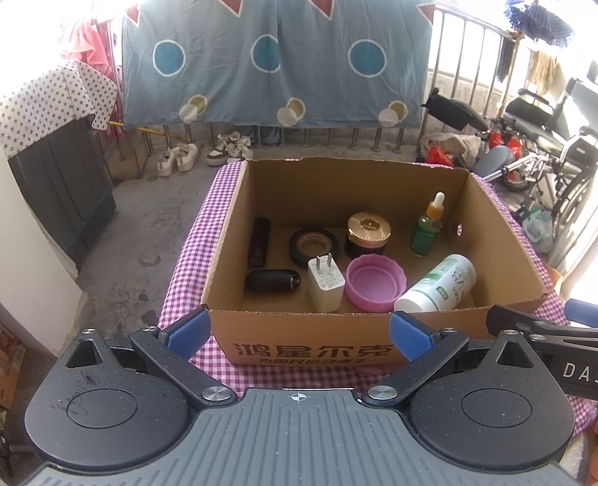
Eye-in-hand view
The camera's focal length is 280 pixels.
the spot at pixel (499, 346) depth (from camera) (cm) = 7
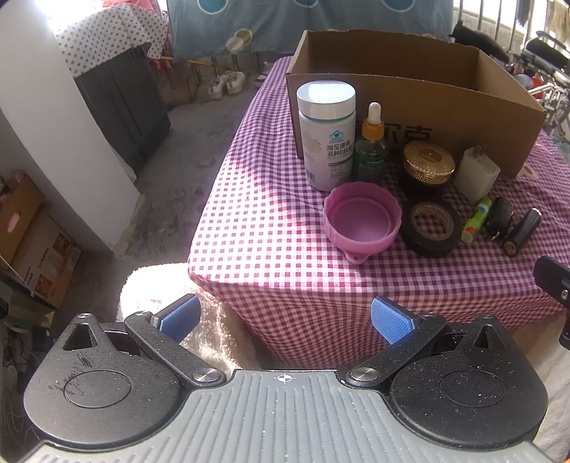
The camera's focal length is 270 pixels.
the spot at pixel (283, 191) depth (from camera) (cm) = 27
